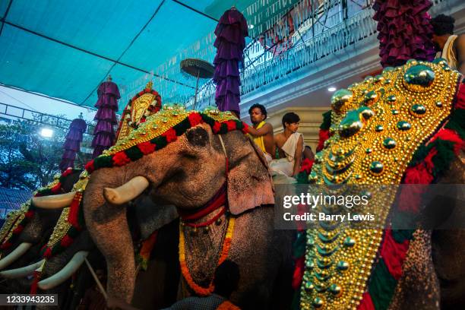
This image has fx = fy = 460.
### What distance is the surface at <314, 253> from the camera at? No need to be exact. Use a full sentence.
The scene depth at the surface at <314, 253> is 2.7 m.

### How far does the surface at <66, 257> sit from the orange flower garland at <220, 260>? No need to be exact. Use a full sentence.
The Euclidean distance from the orange flower garland at <220, 260> to the surface at <66, 257> measures 2.0 m.

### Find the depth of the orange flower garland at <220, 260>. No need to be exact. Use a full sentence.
The camera sees the orange flower garland at <220, 260> at a depth of 4.1 m.

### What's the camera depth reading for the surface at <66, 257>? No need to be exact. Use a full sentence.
Seen from the camera, the surface at <66, 257> lies at a depth of 5.1 m.

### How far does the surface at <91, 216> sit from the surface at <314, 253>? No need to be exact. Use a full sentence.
A straight line from the surface at <314, 253> to the surface at <91, 216> would be 2.0 m long.

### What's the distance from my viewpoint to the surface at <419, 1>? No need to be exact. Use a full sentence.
In this image, the depth of the surface at <419, 1> is roughly 4.0 m.

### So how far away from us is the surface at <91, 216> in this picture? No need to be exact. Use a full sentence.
Measured from the camera, the surface at <91, 216> is 3.8 m away.

